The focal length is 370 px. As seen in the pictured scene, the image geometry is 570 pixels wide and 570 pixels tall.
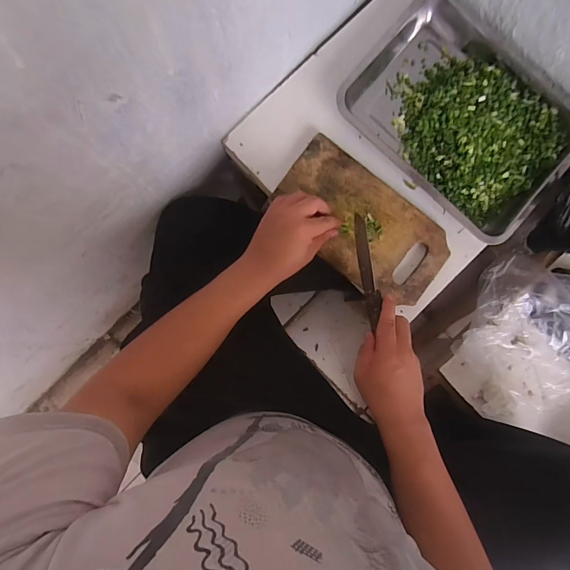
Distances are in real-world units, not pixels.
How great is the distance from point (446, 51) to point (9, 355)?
83.9 cm

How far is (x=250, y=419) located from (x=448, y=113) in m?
0.534

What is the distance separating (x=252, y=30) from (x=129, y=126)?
18.5 cm

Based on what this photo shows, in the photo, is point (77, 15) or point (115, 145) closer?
point (77, 15)

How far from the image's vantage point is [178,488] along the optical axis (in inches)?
10.24

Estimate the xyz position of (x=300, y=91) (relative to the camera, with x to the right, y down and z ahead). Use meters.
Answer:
(0.025, -0.301, 0.589)

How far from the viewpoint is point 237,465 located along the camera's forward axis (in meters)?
0.303

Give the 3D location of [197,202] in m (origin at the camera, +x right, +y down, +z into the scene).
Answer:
(-0.192, -0.178, 0.822)

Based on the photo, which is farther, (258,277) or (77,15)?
(258,277)

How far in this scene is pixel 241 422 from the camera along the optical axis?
462 mm

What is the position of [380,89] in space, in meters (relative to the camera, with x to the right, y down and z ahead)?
(0.152, -0.308, 0.592)

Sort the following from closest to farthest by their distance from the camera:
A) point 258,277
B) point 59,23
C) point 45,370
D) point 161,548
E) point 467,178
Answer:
point 161,548, point 59,23, point 258,277, point 467,178, point 45,370

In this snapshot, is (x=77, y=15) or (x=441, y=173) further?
(x=441, y=173)

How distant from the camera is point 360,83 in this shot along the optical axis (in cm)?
56.7

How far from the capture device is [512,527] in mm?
595

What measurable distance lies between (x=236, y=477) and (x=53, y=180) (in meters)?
0.323

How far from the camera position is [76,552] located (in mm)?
194

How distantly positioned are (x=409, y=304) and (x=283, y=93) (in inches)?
15.10

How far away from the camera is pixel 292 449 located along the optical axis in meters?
0.383

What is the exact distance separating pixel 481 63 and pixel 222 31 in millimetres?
422

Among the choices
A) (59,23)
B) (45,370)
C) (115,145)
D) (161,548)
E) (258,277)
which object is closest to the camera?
(161,548)

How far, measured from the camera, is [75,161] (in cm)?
37.0

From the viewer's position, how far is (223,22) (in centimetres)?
39.0
